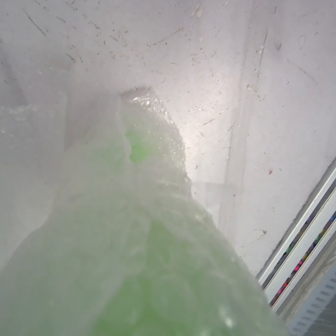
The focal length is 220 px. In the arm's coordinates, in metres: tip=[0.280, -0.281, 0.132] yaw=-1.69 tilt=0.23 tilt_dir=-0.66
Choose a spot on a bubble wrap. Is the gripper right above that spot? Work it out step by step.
Bubble wrap: pixel (18, 163)
Going straight down, the gripper lands at: (123, 167)
Error right in the image ≈ -0.091 m
Error up in the image ≈ 0.010 m
Image right, in the arm's axes = (cos(yaw), sin(yaw)) = (cos(-1.69), sin(-1.69)) = (-0.119, -0.993)
Image up, in the arm's axes = (-sin(yaw), cos(yaw)) = (0.993, -0.119)
Move = error right × image right + error up × image up = -0.091 × (-0.119, -0.993) + 0.010 × (0.993, -0.119) = (0.021, 0.089) m
Target = tip + move = (0.280, -0.281) + (0.021, 0.089) = (0.301, -0.192) m
Length of the move = √(0.021² + 0.089²) = 0.091 m
Lined up (within 0.02 m)? 0.091 ≥ 0.02, so no
